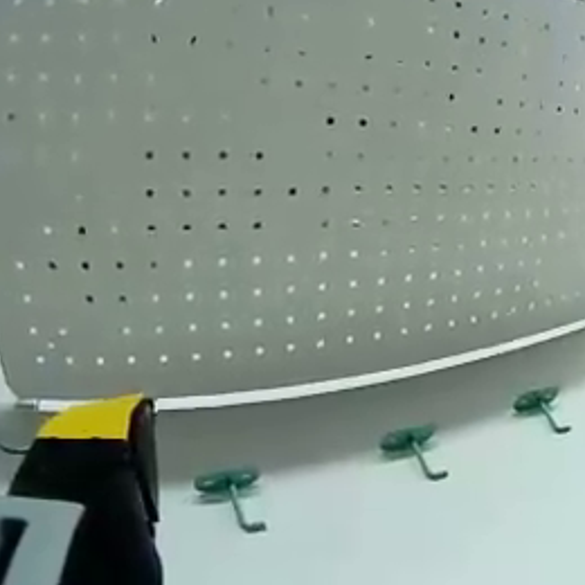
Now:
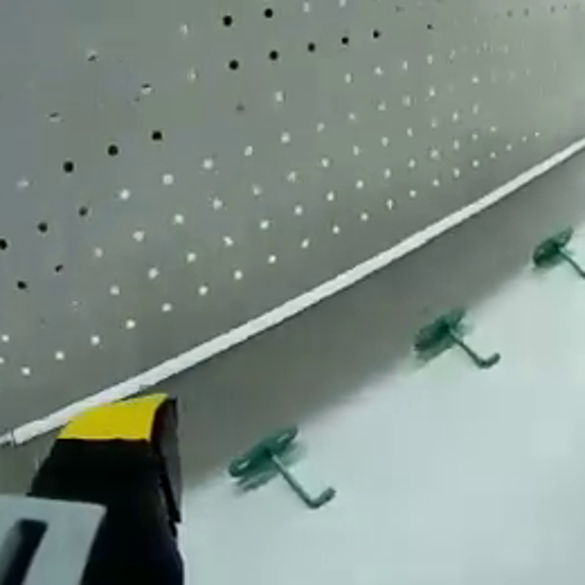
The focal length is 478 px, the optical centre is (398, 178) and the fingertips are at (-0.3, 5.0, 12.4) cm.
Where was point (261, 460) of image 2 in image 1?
[222, 485]
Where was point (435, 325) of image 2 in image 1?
[402, 434]
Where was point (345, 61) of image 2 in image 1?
[414, 203]
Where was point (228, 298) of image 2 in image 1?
[245, 366]
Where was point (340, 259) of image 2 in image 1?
[343, 365]
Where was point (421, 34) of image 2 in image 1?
[483, 190]
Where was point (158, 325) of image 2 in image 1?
[185, 367]
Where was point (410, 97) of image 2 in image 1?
[464, 245]
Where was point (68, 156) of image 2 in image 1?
[154, 220]
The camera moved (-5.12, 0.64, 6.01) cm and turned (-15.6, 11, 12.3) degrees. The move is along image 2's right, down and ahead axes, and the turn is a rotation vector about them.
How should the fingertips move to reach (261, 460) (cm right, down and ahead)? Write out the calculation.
Same point in image 1: (222, 485)
Lens distortion: too large to triangulate
Estimated depth: about 20.8 cm
Right of the camera: about -7.1 cm
Down from the camera: about 14.5 cm
From the fingertips = (right, down, depth) - fingertips = (-7.1, 14.5, 20.8) - (-0.3, 5.0, 12.4) = (-6.8, 9.5, 8.4) cm
Between the fingers? no
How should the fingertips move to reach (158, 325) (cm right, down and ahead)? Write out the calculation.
Same point in image 1: (185, 367)
Lens distortion: too large to triangulate
Estimated depth: about 25.9 cm
Right of the camera: about -14.9 cm
Down from the camera: about 9.1 cm
From the fingertips = (right, down, depth) - fingertips = (-14.9, 9.1, 25.9) - (-0.3, 5.0, 12.4) = (-14.6, 4.1, 13.5) cm
Between the fingers? no
